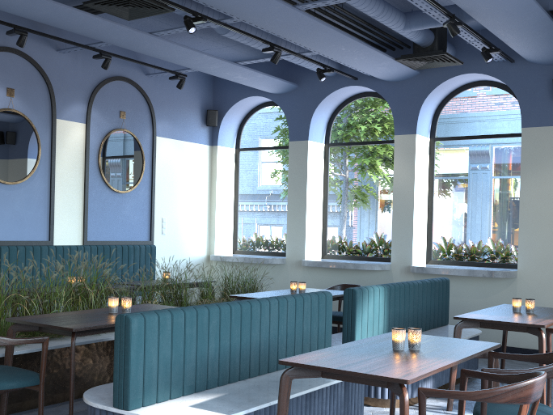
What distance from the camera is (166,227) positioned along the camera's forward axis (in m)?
10.2

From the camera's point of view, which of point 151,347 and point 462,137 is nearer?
point 151,347

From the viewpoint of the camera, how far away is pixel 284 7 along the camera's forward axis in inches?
262

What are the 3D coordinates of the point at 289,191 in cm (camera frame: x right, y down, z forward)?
(19, -23, 1034)

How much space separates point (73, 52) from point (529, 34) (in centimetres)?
521

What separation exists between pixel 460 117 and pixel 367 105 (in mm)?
1355

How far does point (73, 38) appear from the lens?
8.80 metres

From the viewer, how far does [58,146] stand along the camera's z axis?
8.60 m

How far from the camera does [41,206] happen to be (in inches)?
330

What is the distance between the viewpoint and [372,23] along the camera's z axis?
8.72 meters

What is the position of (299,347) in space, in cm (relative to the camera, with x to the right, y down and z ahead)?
(16, 100, 508)

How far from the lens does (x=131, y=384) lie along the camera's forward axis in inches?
144

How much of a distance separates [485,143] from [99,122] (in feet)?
16.2

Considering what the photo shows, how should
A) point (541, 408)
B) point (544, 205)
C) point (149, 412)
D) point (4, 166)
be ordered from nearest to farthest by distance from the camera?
1. point (149, 412)
2. point (541, 408)
3. point (4, 166)
4. point (544, 205)

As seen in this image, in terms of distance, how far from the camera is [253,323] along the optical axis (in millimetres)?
4597

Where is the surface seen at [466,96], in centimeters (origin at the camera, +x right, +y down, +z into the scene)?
(246, -143, 953)

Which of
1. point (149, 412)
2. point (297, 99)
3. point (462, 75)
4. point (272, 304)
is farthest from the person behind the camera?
point (297, 99)

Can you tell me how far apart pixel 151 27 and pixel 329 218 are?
3.70 m

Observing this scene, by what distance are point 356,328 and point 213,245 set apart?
547 cm

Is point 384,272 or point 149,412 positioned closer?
point 149,412

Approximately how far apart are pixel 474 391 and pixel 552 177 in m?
5.84

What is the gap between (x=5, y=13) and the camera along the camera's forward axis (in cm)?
796

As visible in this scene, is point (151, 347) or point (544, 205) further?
point (544, 205)
